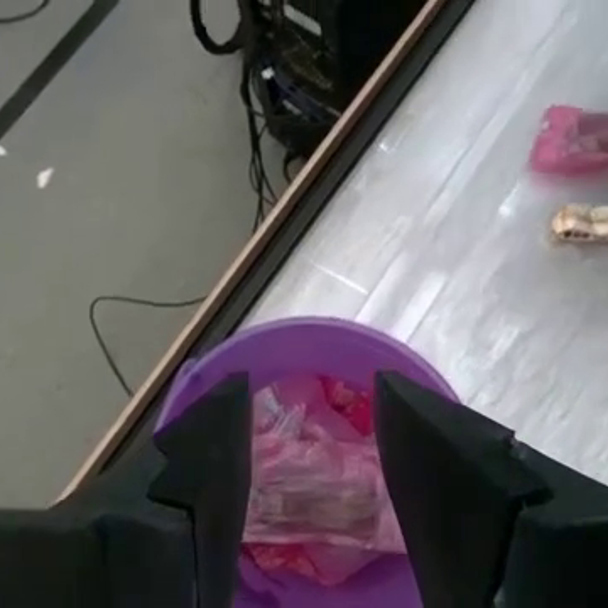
The lateral shift required before the jaws line up with the pink packet @ [590, 142] is 0.207 m to the right.
In my own camera frame, to point at the pink packet @ [590, 142] I have to go up.
The fingertips would draw even with the pink packet @ [590, 142] after a forward move of 0.287 m.
Right now, the wider purple bucket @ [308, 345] is 0.164 m from the gripper tips.
